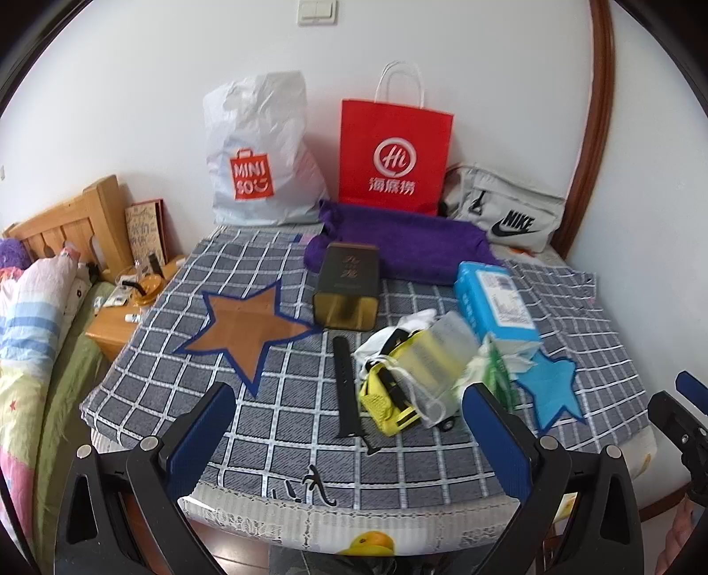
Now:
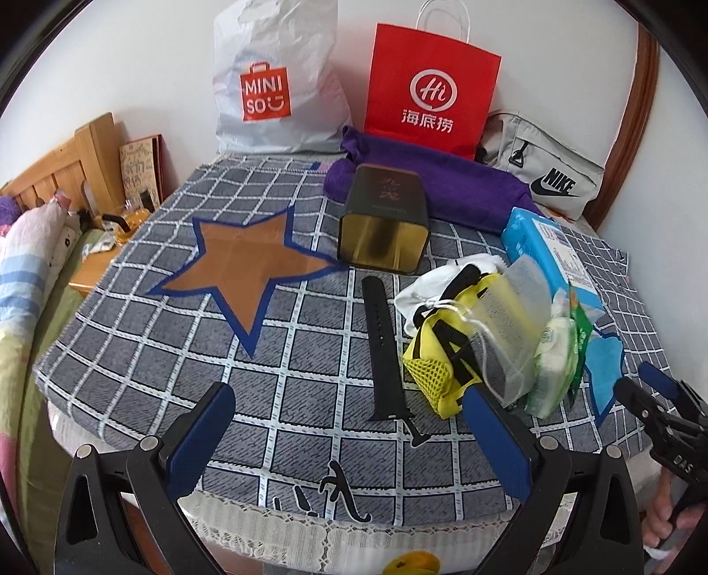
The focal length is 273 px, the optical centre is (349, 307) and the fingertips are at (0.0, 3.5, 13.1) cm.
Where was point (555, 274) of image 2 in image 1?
[489, 319]
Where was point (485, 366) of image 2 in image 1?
[414, 398]
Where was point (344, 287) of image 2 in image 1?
[319, 346]
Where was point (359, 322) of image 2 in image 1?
[329, 371]
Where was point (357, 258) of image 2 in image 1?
[329, 322]
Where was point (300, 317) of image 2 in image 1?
[287, 369]
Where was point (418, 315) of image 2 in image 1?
[368, 364]
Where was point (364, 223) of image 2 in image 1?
[333, 296]
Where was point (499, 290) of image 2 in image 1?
[426, 342]
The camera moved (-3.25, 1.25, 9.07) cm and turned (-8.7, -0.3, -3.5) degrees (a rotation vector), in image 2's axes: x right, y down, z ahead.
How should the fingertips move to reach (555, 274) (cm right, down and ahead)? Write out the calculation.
Match in image 1: (489, 319)
Lens distortion: too large to triangulate
Depth by eye ~ 21.5 cm
Right of the camera ~ 20.7 cm
Down from the camera ~ -3.3 cm
From the fingertips = (right, down, depth) - fingertips = (20.7, -3.3, 21.5) - (0.0, 3.5, 13.1) = (20.7, -6.8, 8.4) cm
Would the fingertips close on that exact spot? no
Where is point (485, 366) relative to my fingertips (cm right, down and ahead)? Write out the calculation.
Match in image 1: (414, 398)
Lens distortion: too large to triangulate
Depth by eye ~ 15.6 cm
Right of the camera ~ 8.7 cm
Down from the camera ~ 3.8 cm
From the fingertips = (right, down, depth) - fingertips = (8.7, 3.8, 15.6) - (0.0, 3.5, 13.1) = (8.7, 0.3, 2.5) cm
Would the fingertips close on that exact spot? no
